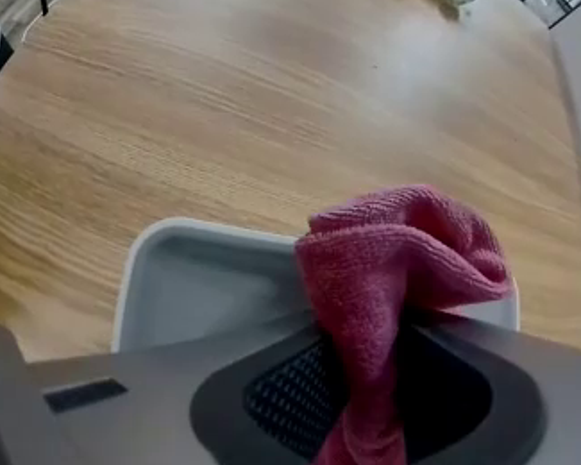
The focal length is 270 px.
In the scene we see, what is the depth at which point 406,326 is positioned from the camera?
0.09 metres

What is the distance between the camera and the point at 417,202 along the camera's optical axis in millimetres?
86

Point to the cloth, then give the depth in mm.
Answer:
[403,254], 83 mm

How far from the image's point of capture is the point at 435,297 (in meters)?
0.09

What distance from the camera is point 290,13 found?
8.71 inches

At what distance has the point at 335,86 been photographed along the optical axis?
21.8cm

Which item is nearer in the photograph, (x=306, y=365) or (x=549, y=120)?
(x=306, y=365)

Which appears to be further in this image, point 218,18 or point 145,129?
point 218,18

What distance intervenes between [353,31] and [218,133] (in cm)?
18.3

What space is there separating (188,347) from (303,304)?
0.149 ft

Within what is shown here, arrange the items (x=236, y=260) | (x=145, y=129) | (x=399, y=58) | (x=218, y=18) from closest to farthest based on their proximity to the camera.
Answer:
(x=236, y=260), (x=145, y=129), (x=218, y=18), (x=399, y=58)

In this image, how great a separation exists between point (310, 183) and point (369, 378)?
0.14 meters

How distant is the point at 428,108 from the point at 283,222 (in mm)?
194

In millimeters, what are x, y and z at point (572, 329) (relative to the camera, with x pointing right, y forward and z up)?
(356, 234, -158)

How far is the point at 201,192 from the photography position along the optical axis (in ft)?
0.62

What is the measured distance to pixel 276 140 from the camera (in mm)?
202

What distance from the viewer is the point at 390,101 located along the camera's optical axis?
22.8 cm

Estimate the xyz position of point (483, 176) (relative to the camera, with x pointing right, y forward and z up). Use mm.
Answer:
(206, 237, 56)
